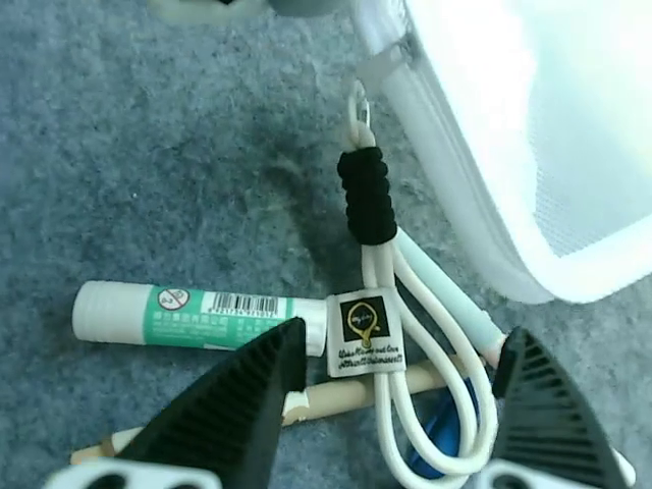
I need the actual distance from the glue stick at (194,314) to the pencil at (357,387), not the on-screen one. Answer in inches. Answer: approx. 2.4 in
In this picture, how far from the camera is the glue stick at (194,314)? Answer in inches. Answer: approx. 5.9 in
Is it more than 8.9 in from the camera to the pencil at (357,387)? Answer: nope
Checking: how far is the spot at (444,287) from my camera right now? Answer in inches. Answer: approx. 6.9 in
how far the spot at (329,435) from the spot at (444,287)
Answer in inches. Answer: approx. 2.7 in
